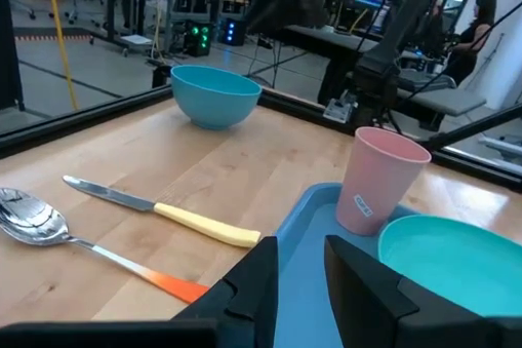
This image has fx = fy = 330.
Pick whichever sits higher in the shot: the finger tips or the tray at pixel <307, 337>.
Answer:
The finger tips
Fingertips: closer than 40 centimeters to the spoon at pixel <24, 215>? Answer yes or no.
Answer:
Yes
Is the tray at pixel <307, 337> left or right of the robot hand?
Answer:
right
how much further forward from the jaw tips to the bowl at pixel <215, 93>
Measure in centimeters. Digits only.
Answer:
42.0
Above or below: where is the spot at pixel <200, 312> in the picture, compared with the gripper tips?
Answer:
Below
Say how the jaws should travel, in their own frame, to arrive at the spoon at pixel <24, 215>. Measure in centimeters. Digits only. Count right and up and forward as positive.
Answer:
-19.7, -5.0, 13.2
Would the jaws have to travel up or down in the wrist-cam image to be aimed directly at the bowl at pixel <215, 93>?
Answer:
up
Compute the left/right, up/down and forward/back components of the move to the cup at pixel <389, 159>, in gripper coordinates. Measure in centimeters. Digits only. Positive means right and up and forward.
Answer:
11.1, -3.1, 22.5
